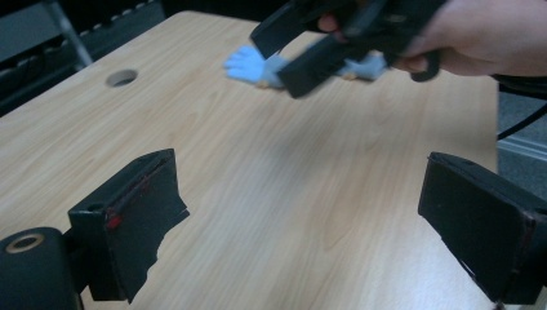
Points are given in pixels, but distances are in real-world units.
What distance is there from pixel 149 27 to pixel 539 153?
2.31 m

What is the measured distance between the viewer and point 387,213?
0.26m

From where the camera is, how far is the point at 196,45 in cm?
50.2

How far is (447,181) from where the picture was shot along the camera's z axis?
83 mm

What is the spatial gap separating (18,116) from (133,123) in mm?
177

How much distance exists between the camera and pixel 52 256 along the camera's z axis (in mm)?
55

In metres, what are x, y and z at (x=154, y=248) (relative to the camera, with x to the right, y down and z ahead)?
(-0.034, 0.026, 0.079)

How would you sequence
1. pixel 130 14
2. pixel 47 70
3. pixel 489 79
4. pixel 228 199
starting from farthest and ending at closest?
pixel 130 14
pixel 47 70
pixel 489 79
pixel 228 199

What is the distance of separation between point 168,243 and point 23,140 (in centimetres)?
26.9

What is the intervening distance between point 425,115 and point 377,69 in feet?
0.33

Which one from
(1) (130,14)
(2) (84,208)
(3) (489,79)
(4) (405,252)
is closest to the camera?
(2) (84,208)

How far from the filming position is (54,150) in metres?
0.34

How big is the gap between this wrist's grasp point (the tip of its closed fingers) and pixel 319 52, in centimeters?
8.1

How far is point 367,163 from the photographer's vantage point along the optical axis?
304 mm

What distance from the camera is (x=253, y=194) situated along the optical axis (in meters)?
0.28

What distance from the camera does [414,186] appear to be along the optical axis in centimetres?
28.1

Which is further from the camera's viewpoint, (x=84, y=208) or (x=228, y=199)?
(x=228, y=199)

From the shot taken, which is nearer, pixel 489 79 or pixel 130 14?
pixel 489 79

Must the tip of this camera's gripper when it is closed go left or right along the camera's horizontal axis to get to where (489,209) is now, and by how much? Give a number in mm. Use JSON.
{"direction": "right", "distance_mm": 44}

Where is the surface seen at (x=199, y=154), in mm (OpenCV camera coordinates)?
(-86, -1, 325)

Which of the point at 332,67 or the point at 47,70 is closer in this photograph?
the point at 332,67

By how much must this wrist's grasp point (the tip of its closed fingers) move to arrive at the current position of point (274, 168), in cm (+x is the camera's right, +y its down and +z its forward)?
(-0.9, 0.7, 19.2)

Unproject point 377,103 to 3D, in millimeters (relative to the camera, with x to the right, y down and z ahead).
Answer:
(137, -68, 370)

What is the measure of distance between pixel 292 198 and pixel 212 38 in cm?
37.8

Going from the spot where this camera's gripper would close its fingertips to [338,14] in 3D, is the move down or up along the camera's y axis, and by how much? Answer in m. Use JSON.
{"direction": "up", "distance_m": 0.109}

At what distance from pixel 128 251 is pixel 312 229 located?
206mm

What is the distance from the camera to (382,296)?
0.22 metres
